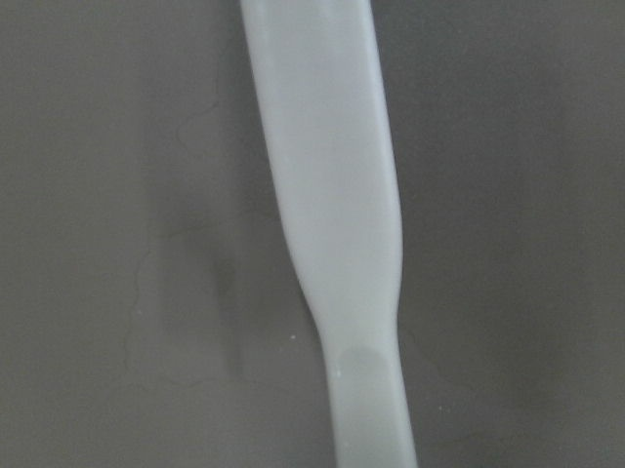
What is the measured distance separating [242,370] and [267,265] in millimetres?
49

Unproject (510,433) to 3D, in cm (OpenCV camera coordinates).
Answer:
(8.4, 8.6, 19.2)

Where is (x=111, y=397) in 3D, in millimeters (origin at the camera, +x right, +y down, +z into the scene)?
(-93, 76, 207)

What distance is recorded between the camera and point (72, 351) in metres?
0.207

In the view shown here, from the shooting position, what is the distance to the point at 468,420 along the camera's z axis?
0.634ft

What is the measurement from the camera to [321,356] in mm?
196

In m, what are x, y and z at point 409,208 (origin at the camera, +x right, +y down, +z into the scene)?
(0.040, -0.010, 0.187)

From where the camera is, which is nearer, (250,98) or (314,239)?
(314,239)

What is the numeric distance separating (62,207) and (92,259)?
0.027 m

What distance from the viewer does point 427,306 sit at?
19.0 centimetres

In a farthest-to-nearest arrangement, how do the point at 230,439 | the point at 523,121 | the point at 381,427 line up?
the point at 230,439
the point at 523,121
the point at 381,427

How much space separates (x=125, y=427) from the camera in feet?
0.683

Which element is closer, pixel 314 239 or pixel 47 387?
pixel 314 239

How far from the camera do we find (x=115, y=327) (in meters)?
0.204

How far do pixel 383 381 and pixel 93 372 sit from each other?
0.466 ft

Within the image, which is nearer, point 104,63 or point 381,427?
point 381,427

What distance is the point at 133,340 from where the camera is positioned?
20.4 centimetres

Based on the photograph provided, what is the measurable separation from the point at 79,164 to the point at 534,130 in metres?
0.192

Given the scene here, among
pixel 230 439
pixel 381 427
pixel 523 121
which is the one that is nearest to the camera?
pixel 381 427

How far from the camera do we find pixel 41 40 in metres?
0.194

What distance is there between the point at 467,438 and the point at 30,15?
0.858ft

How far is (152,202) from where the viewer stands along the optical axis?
0.644ft

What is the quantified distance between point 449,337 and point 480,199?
0.195ft
